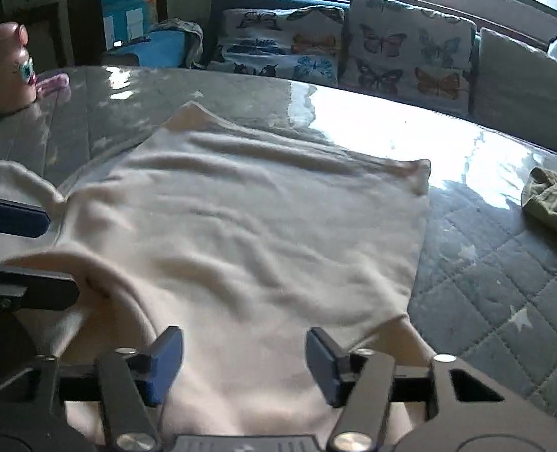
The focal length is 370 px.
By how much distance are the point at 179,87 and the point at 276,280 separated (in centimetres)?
41.3

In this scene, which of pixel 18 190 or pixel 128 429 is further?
pixel 18 190

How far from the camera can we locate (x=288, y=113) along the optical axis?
0.461 m

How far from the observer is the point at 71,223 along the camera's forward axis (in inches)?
10.22

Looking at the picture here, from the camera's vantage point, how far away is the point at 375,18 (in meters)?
1.503

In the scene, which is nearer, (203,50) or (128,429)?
(128,429)

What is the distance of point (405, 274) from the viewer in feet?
0.800

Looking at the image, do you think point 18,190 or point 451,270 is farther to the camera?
point 18,190

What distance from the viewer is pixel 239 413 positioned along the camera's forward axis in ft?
0.530

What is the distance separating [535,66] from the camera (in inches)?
52.42

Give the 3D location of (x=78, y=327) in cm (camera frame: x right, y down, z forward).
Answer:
(-10.2, 5.2, 16.3)

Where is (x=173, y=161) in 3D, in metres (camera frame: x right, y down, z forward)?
(-0.102, -0.064, 0.349)

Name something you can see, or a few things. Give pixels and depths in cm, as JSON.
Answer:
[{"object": "pink bottle-shaped toy", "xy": [8, 66], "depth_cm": 43.2}, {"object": "cream garment", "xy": [244, 225], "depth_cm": 28.5}, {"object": "table", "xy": [517, 289], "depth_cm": 24.9}]

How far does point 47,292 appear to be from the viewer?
14.5 cm

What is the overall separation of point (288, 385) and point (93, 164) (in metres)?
0.300

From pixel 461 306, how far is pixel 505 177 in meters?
0.245

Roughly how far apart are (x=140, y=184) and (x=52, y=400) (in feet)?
0.914

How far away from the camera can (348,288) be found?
0.778 feet
